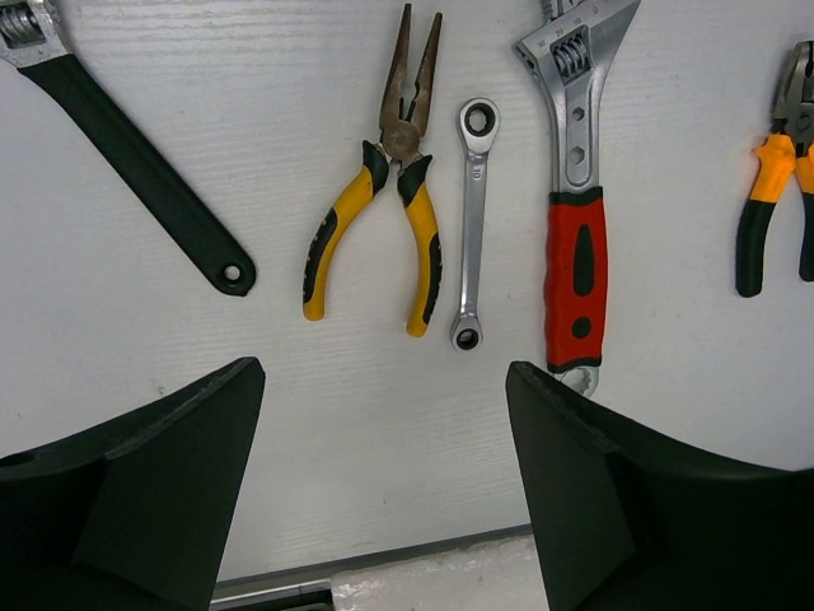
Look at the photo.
Projected onto the approach axis, the distance from the fingertips to the black wrench seen at <140, 166> comes to 5 inches.
The red-handled wrench seen at <575, 229> appears at a camera distance of 11 inches.
The lateral offset of the red-handled wrench seen at <575, 229> from the gripper fingertips is 4 inches to the right.
